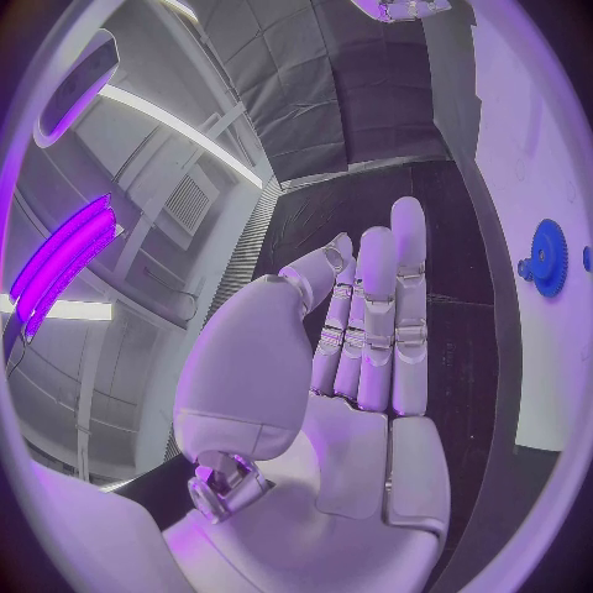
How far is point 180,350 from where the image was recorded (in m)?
1.48

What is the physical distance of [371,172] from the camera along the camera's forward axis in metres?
1.02

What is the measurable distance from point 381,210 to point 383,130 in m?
0.52

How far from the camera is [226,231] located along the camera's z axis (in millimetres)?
1881

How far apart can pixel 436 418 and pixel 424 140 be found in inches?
54.81

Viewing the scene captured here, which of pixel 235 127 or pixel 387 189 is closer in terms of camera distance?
pixel 387 189

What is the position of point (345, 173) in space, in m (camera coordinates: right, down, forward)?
(0.349, -0.762, 1.132)

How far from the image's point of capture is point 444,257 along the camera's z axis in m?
0.67

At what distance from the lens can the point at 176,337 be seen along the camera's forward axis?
4.951 feet

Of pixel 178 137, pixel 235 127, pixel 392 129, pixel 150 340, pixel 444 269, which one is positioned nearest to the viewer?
pixel 444 269

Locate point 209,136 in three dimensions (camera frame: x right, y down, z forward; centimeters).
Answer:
(-79.9, -114.1, 110.4)

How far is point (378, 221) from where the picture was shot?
2.878 feet

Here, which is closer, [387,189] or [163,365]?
[387,189]

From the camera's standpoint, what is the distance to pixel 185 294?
1.71m

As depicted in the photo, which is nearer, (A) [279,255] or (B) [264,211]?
(A) [279,255]

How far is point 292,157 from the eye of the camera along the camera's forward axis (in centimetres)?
112.3

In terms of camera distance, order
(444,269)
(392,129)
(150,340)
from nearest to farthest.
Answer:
(444,269), (392,129), (150,340)

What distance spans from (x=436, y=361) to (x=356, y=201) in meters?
0.87

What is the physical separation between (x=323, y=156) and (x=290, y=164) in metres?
0.27

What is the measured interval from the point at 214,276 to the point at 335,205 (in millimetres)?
1370

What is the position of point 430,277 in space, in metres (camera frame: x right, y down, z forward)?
(0.645, -0.079, 0.681)

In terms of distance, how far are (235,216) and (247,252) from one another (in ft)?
2.75

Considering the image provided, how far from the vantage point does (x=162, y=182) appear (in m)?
1.14
